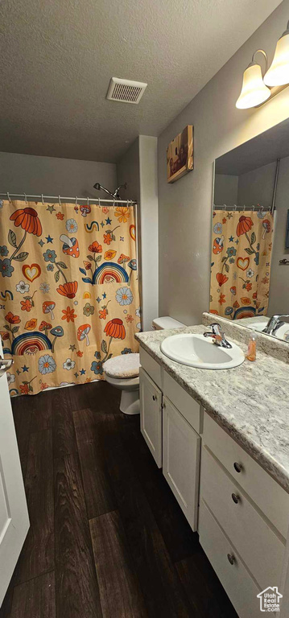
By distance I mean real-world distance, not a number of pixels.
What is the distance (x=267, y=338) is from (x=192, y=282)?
758 millimetres

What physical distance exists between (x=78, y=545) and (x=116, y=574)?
215 millimetres

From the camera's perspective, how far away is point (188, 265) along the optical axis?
1866 mm

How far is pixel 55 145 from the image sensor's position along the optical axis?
90.7 inches

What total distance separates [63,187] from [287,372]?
2746 mm

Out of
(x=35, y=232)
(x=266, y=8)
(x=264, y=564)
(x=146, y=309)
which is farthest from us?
(x=146, y=309)

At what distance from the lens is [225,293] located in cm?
153

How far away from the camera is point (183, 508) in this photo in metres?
1.10

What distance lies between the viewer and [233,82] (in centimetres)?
129

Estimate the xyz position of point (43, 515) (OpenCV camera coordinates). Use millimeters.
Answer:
(-510, 1046, 1252)

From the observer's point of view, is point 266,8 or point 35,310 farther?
point 35,310

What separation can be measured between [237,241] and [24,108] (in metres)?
1.72

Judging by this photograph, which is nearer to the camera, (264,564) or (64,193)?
(264,564)

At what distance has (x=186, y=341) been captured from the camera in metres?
1.43

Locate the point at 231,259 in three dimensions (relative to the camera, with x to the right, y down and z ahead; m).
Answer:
(0.51, -0.29, 1.44)

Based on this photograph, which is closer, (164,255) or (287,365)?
(287,365)

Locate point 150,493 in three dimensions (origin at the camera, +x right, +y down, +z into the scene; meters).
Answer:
(0.04, 1.01, 1.35)

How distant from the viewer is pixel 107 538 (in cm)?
114

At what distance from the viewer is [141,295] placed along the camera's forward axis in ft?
8.28

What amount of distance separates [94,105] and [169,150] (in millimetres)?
604

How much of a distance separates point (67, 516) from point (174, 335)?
107cm

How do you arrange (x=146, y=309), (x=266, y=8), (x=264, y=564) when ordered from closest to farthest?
(x=264, y=564)
(x=266, y=8)
(x=146, y=309)

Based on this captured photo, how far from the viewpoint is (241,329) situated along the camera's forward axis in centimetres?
137
